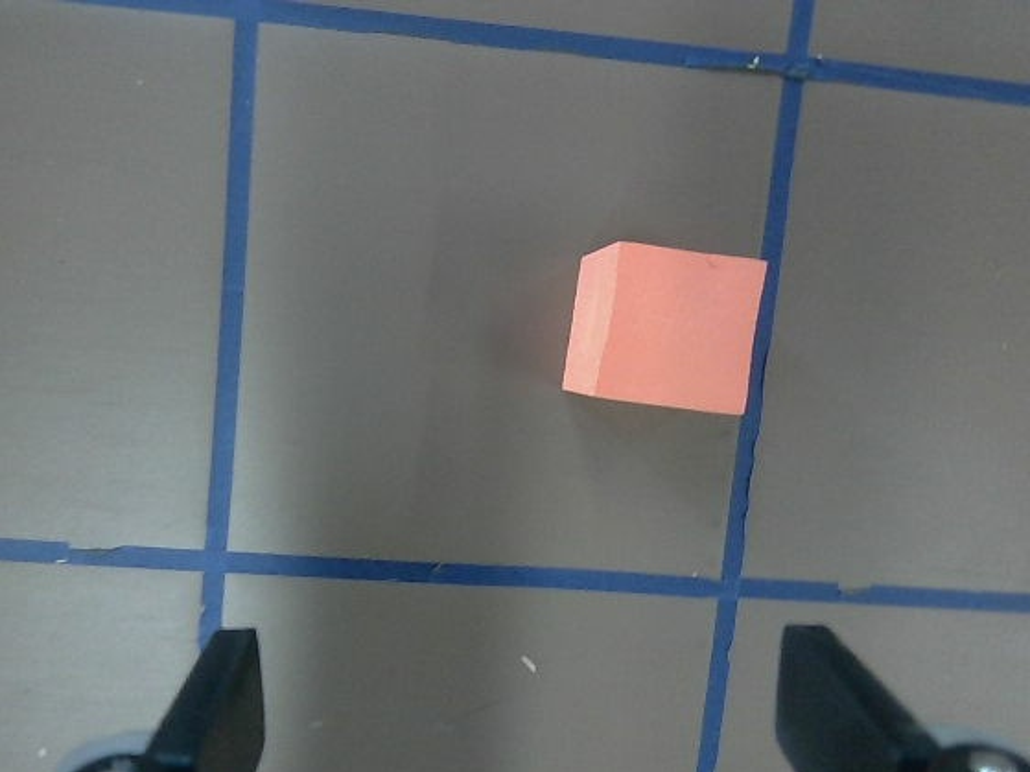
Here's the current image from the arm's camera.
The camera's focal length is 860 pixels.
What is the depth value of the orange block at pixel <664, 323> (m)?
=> Depth: 0.332 meters.
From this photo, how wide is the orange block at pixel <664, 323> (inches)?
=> roughly 3.0 inches
